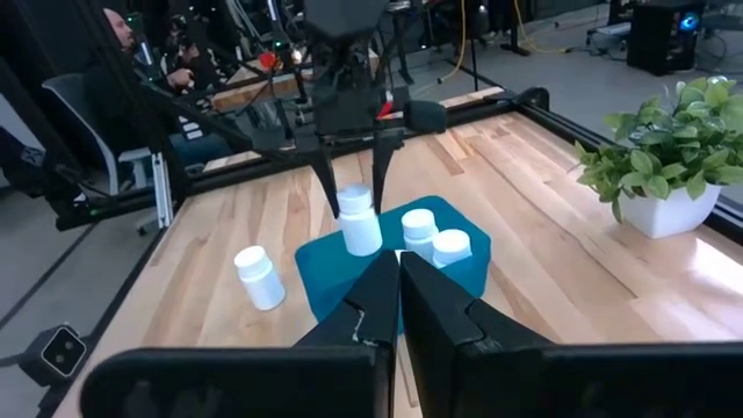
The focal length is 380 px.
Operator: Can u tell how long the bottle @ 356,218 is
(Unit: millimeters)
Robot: 76 millimeters.
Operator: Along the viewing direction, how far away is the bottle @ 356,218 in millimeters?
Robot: 383 millimeters.
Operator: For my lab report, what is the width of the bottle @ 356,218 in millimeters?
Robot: 38 millimeters.
